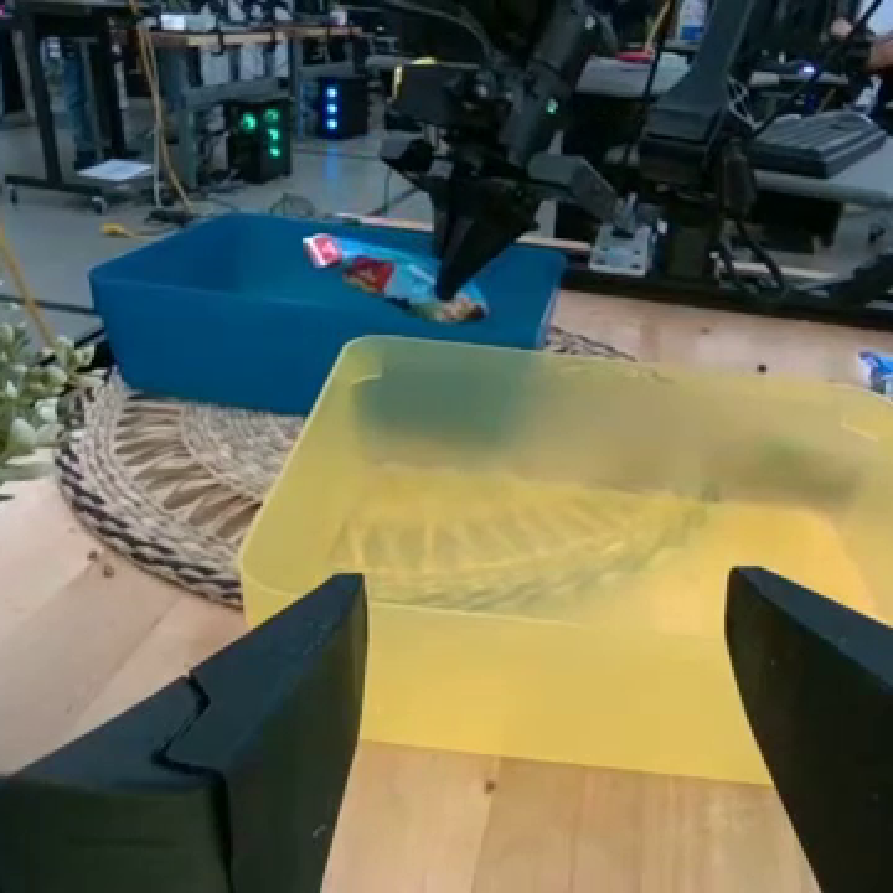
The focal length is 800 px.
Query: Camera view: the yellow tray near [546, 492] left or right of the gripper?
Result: right
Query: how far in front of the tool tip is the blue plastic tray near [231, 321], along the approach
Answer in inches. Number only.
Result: 13.2
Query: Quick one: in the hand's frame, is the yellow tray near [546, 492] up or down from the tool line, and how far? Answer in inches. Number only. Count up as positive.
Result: -4.1
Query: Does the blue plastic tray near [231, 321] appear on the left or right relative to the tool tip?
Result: left
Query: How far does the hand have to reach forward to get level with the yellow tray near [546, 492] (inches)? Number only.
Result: 11.2
